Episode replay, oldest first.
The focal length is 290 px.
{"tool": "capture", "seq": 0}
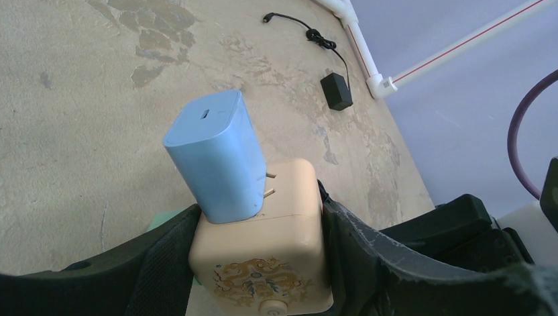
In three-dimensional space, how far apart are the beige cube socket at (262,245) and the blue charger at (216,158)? 1.4 in.
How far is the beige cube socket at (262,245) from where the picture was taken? 4.2 in.
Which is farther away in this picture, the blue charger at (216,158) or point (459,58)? Point (459,58).
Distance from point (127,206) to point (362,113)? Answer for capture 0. 17.5 in.
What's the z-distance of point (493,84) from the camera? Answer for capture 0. 23.0 in.
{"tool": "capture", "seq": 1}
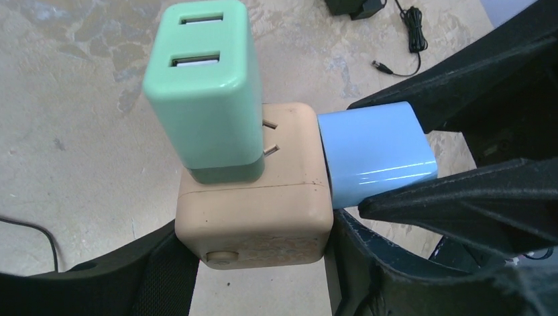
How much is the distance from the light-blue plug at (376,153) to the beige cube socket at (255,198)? 2.0 in.
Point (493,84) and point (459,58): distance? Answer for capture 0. 3.4 in.
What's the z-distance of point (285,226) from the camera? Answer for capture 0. 4.3 in.
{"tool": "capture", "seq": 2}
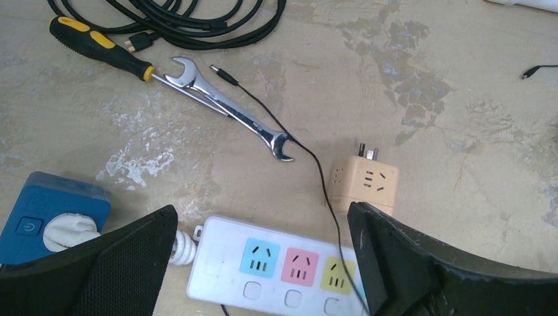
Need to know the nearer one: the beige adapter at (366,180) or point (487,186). The beige adapter at (366,180).
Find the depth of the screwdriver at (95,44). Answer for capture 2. 11.2 in.
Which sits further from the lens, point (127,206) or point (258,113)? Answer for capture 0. Point (258,113).
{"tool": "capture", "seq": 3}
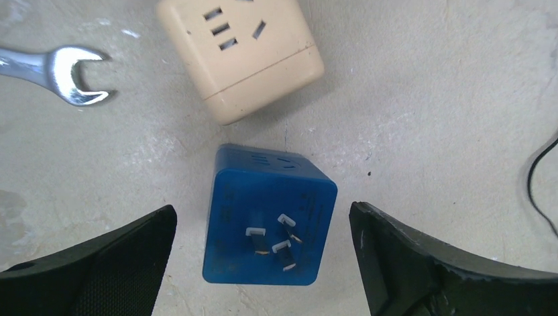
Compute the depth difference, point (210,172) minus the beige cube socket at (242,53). 2.7 in.
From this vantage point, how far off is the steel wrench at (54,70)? 6.3 in.
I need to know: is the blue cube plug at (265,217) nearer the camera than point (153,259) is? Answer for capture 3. No.
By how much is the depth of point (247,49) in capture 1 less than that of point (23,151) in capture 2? 8.3 in.
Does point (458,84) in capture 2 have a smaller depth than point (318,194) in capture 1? No.
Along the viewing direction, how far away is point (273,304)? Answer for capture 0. 4.7 in.
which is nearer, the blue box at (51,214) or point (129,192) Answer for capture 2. The blue box at (51,214).
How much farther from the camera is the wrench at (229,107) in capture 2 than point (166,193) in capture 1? 2.5 in.
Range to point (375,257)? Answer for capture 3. 4.5 in.
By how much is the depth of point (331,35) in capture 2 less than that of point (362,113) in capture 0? 6.7 in.
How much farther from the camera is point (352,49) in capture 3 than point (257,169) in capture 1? 3.3 in.
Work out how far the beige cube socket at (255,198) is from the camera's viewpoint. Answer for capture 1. 3.9 in.
